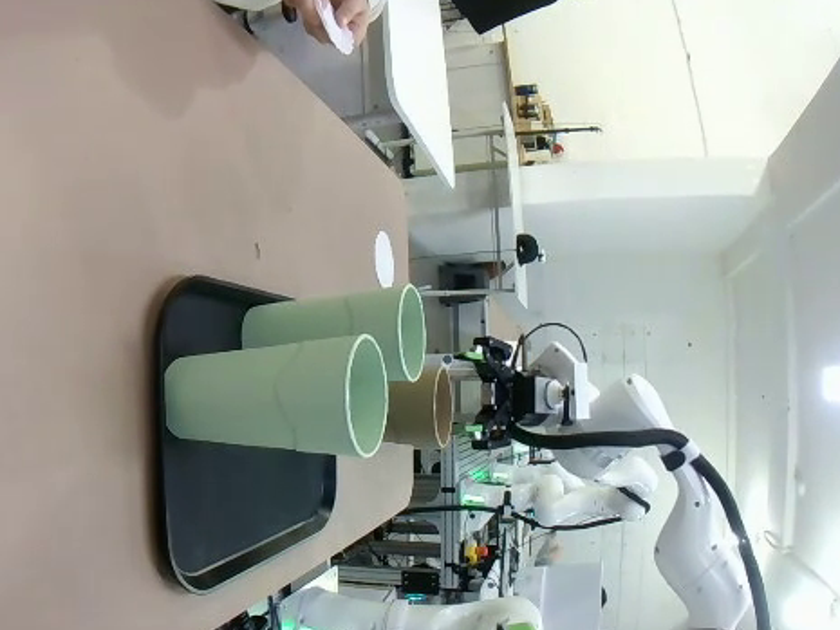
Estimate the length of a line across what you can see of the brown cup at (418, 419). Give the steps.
Physical size ≈ 7.5 cm
Opposite edges: (416, 446), (422, 374)
Size in the image = √((422 - 416)² + (446 - 374)²) = 72 px
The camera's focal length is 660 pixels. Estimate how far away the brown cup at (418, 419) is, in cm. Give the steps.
Depth = focal length × physical size / size in the image = 660 × 7.5 / 72 = 68.8 cm
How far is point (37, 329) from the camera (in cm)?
37.1
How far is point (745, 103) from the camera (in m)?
2.88
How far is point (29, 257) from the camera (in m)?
0.36
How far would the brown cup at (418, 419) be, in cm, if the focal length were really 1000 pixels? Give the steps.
Depth = focal length × physical size / size in the image = 1000 × 7.5 / 72 = 104.2 cm
